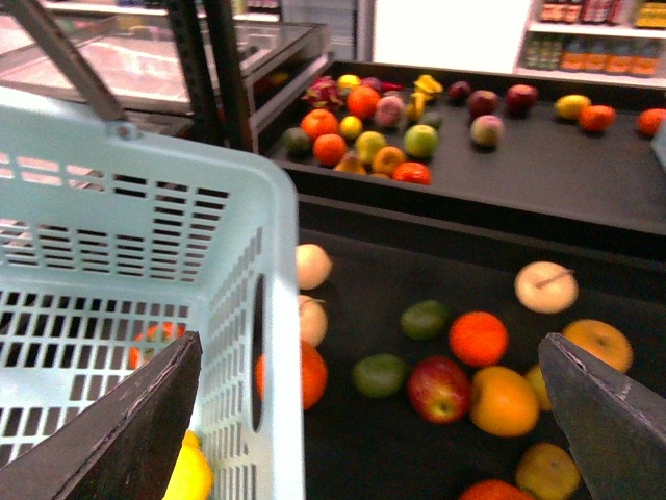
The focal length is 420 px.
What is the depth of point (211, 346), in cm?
39.0
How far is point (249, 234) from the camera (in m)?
0.345
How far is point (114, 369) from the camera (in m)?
0.394
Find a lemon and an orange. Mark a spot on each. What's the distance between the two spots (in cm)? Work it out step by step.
Lemon: at (569, 104), depth ≈ 119.6 cm
Orange: at (477, 335), depth ≈ 57.4 cm
Offset in the image plane ≈ 73.7 cm
Depth offset = 119.6 - 57.4 = 62.2 cm
Total distance = √(offset in the image plane² + depth offset²) = √(73.7² + 62.2²) = 96.4 cm
